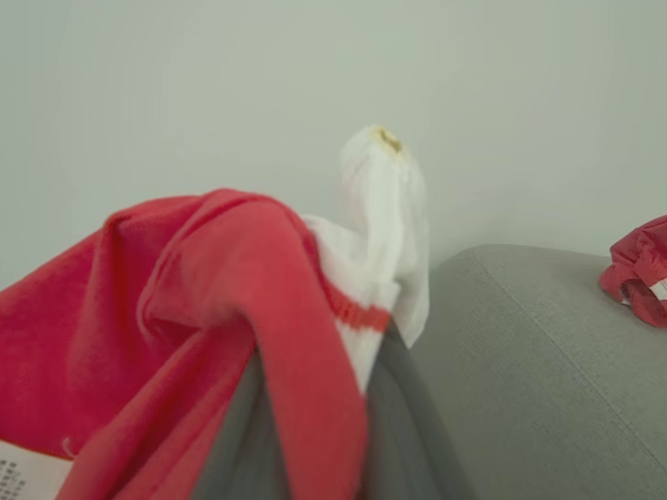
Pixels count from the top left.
Q1. With pixel (x=311, y=2) as zero, what's the depth of pixel (x=509, y=83)?
[a] 1.3 inches [b] 2.4 inches [c] 4.6 inches
A1. c

Q2. In three-dimensional space, how far apart are pixel (x=319, y=94) and pixel (x=412, y=83)?
[a] 1.1 inches [b] 9.8 inches [c] 4.7 inches [d] 2.2 inches
A2. c

Q3. Who's closer to the camera, pixel (x=412, y=83) or pixel (x=546, y=469)?
[a] pixel (x=546, y=469) [b] pixel (x=412, y=83)
A3. a

Q4. depth from camera for pixel (x=319, y=94)
[a] 32.2 inches [b] 20.9 inches
A4. b

Q5. Depth of pixel (x=304, y=37) from the viewer?
[a] 19.1 inches [b] 6.9 inches [c] 11.5 inches
A5. a

Q6. distance from camera to pixel (x=281, y=136)?
[a] 43.9 inches [b] 21.7 inches
A6. b

Q7. dist pixel (x=546, y=469) to pixel (x=304, y=37)?
[a] 11.1 inches [b] 20.5 inches
A7. b

